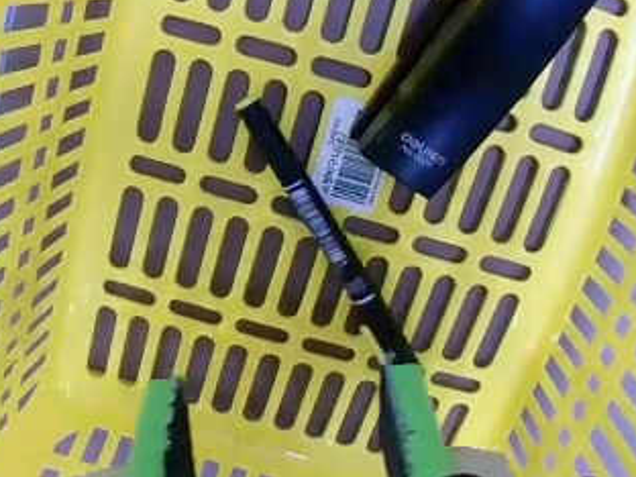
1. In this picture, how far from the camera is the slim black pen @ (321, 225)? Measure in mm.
263 mm
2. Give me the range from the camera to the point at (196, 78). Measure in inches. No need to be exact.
10 in
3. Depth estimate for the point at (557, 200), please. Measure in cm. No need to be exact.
27 cm
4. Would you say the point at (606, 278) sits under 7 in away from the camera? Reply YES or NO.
NO
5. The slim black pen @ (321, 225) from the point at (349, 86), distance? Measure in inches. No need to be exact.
2 in
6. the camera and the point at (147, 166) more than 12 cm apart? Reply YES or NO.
YES
